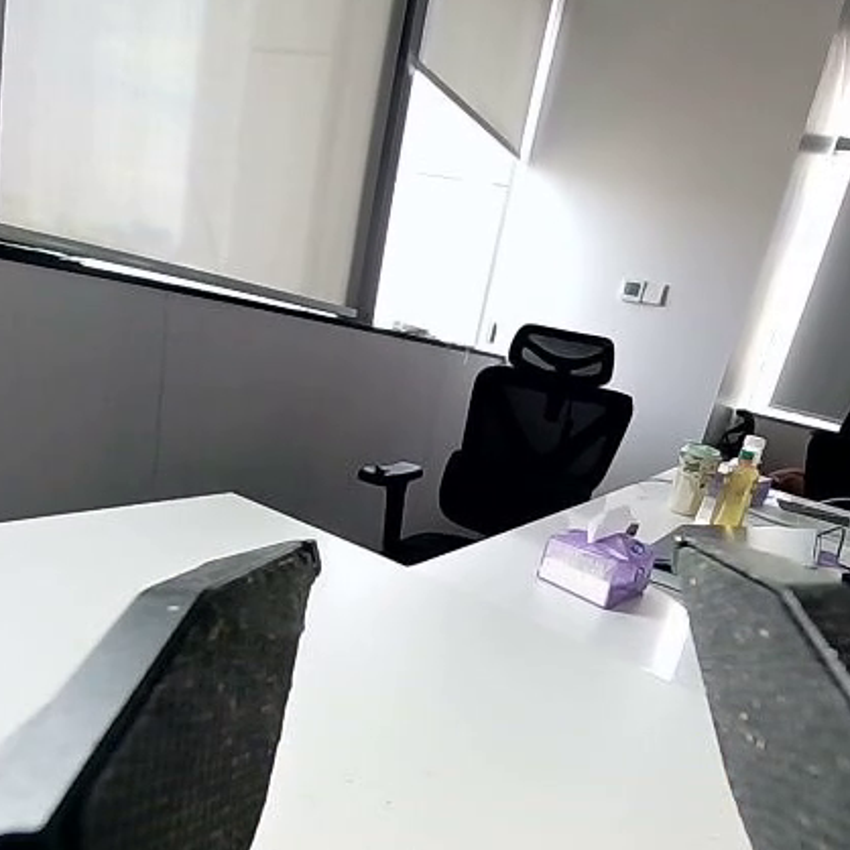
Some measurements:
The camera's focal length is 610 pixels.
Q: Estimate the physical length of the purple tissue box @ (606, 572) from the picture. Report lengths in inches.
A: 4.9
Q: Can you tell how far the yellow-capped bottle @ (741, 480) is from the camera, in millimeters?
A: 1179
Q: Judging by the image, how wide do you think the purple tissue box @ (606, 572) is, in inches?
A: 3.1
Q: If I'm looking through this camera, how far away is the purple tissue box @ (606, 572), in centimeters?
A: 68.7
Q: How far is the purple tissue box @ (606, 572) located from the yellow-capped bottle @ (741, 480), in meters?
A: 0.620
